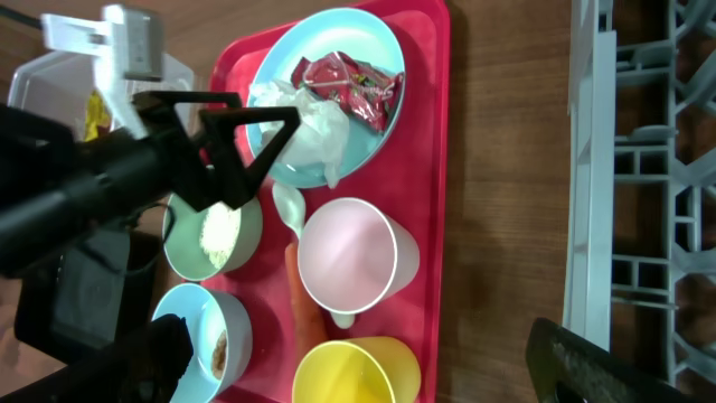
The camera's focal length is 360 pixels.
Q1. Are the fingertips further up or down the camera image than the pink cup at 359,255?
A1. down

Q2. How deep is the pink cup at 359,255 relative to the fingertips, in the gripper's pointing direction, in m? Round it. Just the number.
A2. 0.19

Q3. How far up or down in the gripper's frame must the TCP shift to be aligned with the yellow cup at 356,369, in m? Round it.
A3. 0.18 down

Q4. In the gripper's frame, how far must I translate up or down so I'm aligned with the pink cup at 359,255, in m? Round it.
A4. 0.10 down

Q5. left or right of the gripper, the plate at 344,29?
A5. left

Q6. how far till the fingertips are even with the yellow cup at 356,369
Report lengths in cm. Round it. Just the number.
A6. 14

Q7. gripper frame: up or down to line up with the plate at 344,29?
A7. up

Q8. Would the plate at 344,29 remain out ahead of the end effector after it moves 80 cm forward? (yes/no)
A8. no

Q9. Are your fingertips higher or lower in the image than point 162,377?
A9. higher

